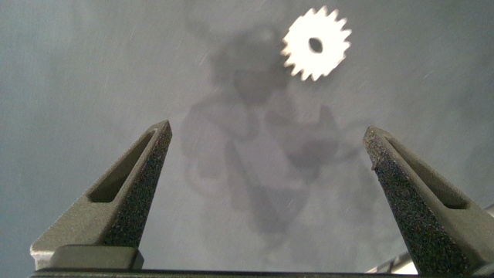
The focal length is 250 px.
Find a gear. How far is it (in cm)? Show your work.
Location: (316, 25)
Endpoints: (293, 65), (338, 21)
Apparent size = √((338 − 293)² + (65 − 21)²) = 63 px
Actual size ≈ 4.2 cm
Depth = focal length × actual size / apparent size = 250 × 4.2 / 63 = 16.7 cm
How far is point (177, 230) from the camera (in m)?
0.244
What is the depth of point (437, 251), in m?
0.074
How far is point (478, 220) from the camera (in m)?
0.073
